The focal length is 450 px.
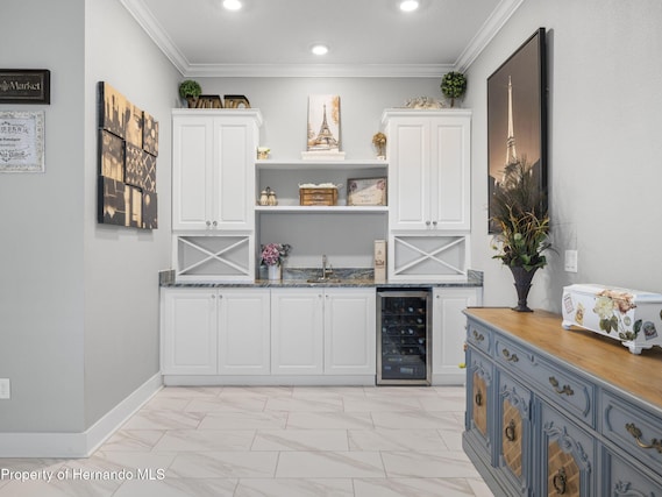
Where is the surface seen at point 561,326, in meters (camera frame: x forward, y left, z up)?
(2.13, -1.07, -0.36)

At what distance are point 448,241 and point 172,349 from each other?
273 cm

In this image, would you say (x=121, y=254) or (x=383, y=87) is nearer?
(x=121, y=254)

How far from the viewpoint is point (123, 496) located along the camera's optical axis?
87.9 inches

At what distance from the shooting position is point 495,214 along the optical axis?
2.71 meters

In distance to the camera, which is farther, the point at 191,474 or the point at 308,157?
the point at 308,157

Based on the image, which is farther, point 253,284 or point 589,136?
point 253,284

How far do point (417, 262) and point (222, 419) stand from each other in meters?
2.24

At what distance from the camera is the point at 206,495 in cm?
225

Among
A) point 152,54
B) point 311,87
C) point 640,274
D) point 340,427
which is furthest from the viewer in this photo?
point 311,87

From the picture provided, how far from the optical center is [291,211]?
432 centimetres

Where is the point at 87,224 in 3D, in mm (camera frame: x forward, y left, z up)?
(2624, 1415, 142)

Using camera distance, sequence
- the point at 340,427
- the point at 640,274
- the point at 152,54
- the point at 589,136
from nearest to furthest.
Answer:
the point at 640,274
the point at 589,136
the point at 340,427
the point at 152,54

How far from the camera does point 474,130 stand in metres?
4.05

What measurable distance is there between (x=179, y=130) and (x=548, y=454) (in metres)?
3.69

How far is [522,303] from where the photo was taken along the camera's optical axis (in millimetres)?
2556

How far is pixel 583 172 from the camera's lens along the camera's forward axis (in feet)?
7.60

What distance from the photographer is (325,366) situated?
3937mm

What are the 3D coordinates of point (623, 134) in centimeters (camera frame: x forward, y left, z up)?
(200, -128, 50)

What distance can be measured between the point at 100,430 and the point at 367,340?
2110 millimetres

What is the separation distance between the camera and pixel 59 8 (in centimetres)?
257

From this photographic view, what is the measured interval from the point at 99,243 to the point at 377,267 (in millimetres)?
2382

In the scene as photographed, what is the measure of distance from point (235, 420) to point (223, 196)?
6.31 ft
